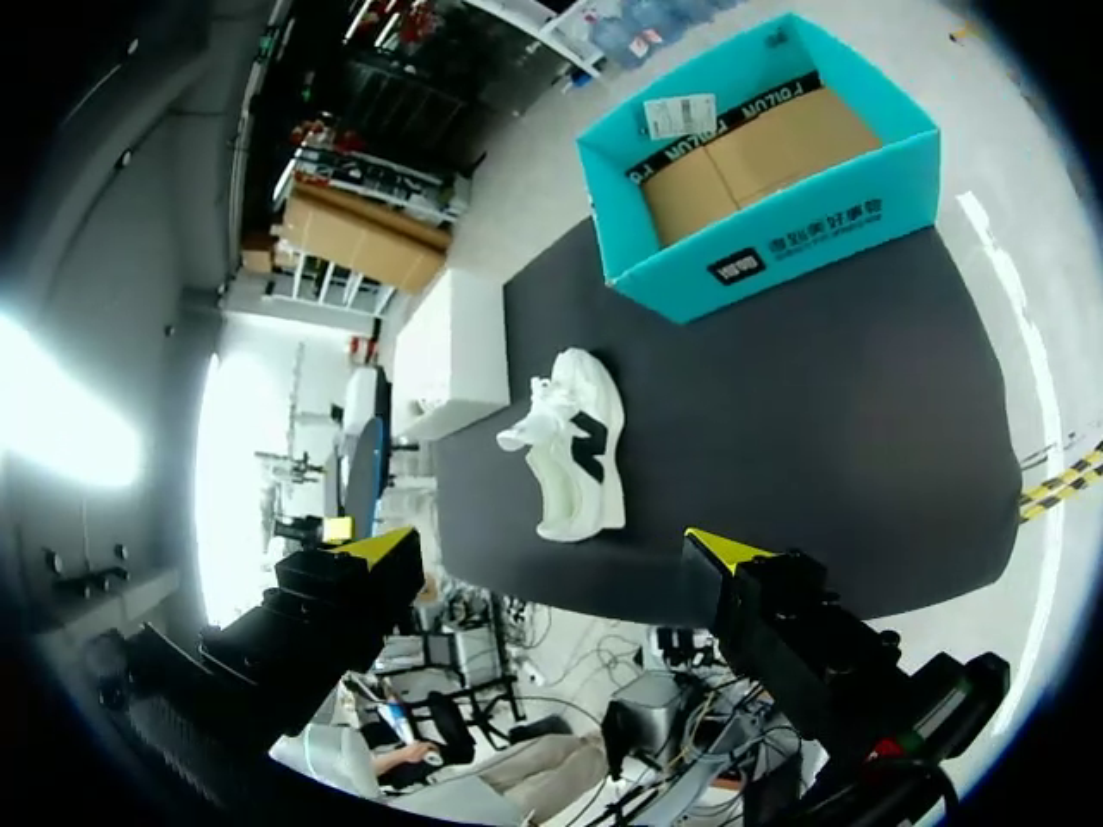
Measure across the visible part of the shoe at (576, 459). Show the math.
True size ≈ 24.7 cm
Edges: (541, 378), (607, 530)
Size in the image = √((607 − 541)² + (530 − 378)²) = 166 px
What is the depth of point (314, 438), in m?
3.77
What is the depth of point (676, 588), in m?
0.43
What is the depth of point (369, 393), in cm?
176.4
